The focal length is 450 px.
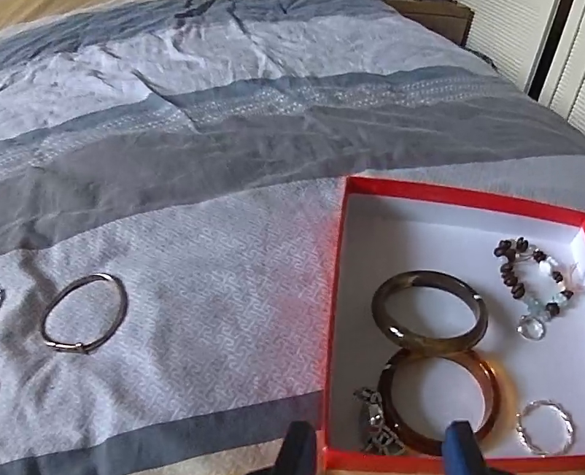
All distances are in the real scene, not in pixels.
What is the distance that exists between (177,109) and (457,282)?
381mm

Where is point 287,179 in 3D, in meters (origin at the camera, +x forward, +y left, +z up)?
(0.392, 0.006, 0.051)

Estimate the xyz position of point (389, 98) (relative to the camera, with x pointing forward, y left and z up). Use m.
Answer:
(0.552, -0.117, 0.183)

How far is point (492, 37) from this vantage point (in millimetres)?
1466

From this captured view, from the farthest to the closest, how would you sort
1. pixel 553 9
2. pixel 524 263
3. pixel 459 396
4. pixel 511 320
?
pixel 553 9, pixel 524 263, pixel 511 320, pixel 459 396

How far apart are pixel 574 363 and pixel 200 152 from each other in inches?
14.76

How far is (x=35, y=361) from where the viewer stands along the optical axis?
0.263 metres

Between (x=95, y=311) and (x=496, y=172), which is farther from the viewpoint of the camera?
(x=496, y=172)

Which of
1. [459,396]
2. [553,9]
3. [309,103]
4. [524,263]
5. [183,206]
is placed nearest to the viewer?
[459,396]

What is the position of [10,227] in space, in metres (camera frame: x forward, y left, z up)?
(0.361, 0.266, 0.022)

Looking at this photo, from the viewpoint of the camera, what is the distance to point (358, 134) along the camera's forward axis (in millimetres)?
454

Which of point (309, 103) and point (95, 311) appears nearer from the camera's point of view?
point (95, 311)

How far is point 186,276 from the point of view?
12.32 inches

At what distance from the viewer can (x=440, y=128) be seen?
492 mm

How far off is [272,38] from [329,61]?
0.505ft

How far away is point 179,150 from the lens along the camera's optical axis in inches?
17.20

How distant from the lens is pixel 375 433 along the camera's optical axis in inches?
8.90

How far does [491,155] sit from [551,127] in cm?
16.4

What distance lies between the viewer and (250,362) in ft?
0.859

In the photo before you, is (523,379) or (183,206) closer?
(523,379)

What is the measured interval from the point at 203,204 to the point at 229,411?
18.4 centimetres

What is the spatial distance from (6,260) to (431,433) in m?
0.356

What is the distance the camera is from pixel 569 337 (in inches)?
10.78
